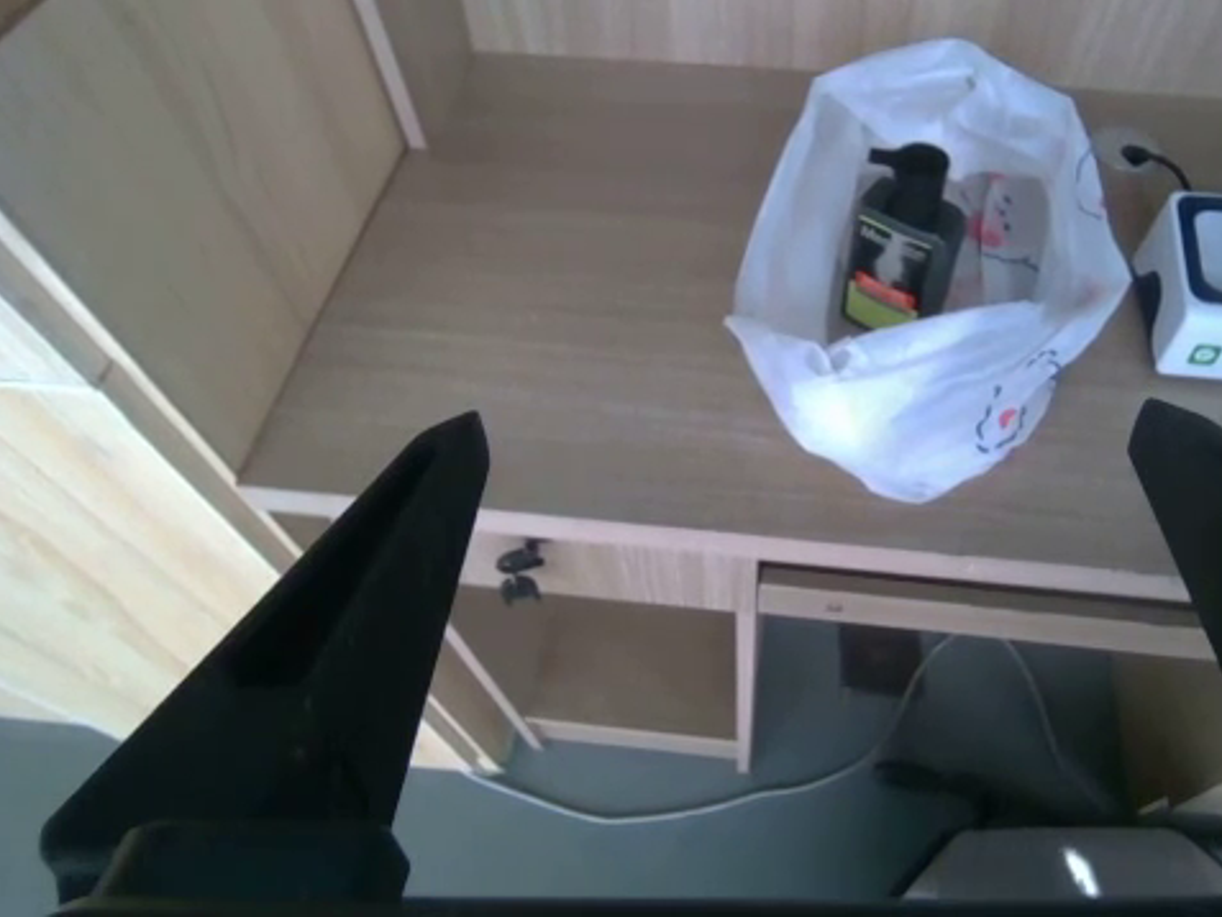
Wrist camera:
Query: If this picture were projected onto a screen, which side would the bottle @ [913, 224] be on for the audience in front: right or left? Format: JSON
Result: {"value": "right"}
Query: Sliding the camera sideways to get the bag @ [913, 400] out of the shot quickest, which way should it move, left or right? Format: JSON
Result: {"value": "left"}
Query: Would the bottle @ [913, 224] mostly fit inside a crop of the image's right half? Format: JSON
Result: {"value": "yes"}
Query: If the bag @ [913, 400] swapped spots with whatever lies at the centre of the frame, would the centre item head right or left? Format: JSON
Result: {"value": "right"}
